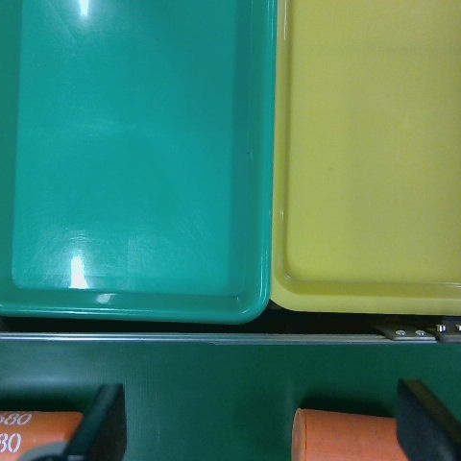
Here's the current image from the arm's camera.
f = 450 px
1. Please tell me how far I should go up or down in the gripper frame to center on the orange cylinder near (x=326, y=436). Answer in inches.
4 down
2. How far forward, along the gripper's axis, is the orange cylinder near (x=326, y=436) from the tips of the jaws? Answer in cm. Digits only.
14
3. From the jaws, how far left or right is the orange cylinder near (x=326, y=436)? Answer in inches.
2 to the right
